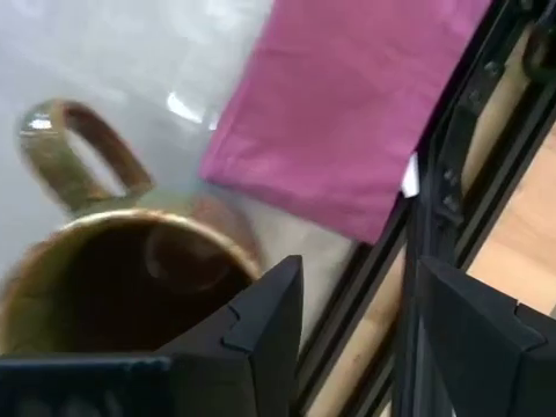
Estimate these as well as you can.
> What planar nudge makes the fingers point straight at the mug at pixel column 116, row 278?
To face the mug at pixel column 116, row 278 head-on, the hand should translate 0.139 meters left and 0.059 meters down.
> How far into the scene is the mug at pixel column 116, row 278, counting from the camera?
The mug at pixel column 116, row 278 lies at roughly 0.219 meters from the camera.
